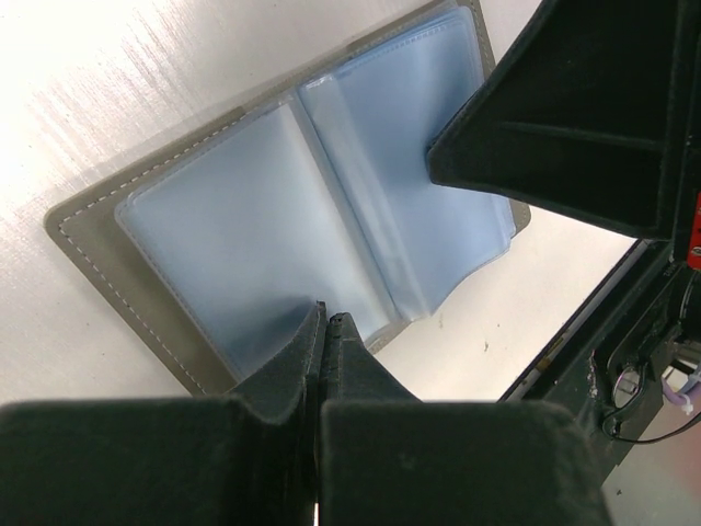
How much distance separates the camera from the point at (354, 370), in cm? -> 9.2 centimetres
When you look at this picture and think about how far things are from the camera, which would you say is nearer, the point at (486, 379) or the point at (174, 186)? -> the point at (174, 186)
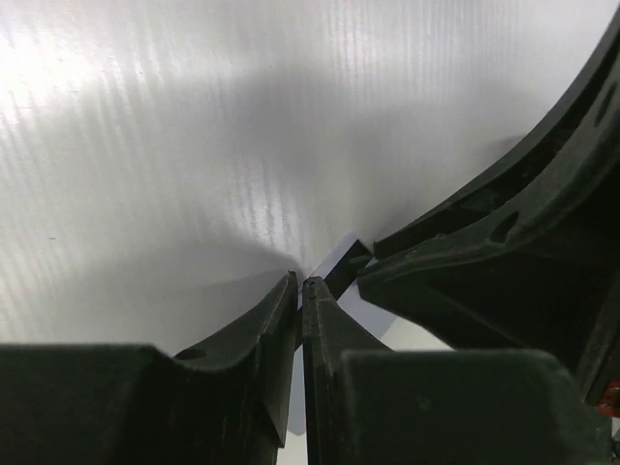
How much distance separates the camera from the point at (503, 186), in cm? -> 11.7 centimetres
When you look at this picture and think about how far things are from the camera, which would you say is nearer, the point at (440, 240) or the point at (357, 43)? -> the point at (440, 240)
